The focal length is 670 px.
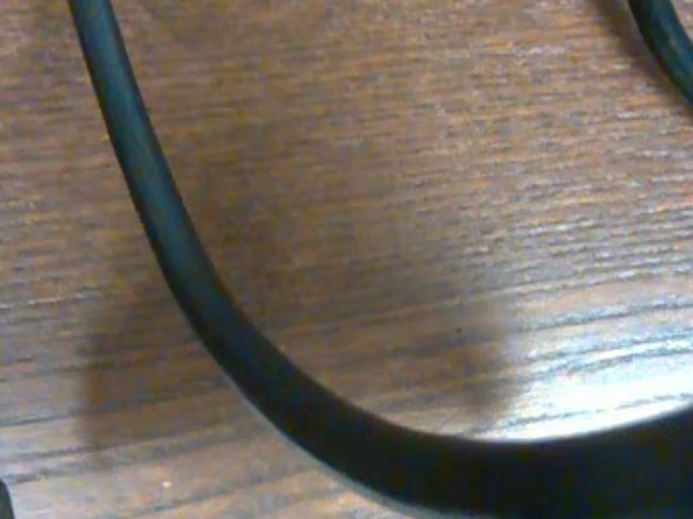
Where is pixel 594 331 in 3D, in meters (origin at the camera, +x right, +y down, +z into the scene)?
(0.044, 0.013, 0.119)

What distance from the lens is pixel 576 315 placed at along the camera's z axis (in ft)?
0.389

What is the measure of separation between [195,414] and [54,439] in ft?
0.078

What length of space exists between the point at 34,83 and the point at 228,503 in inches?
3.01

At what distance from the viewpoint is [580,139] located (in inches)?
4.57

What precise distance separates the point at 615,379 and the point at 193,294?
7.6cm

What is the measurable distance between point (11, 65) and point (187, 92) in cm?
2.7

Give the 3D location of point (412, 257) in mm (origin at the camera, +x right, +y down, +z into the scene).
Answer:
(11, 0, 115)

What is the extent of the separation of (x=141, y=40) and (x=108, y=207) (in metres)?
0.027

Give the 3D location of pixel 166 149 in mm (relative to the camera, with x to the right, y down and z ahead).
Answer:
(-29, -18, 110)

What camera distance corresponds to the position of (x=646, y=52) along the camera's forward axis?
11.6 centimetres

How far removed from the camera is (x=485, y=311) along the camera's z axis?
0.117m

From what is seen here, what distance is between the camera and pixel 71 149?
108 millimetres

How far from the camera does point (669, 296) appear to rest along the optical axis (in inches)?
4.73

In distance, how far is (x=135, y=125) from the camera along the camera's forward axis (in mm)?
108

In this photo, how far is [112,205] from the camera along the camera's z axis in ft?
0.359

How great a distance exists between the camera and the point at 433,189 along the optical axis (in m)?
0.114

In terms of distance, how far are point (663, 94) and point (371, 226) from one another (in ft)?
0.184
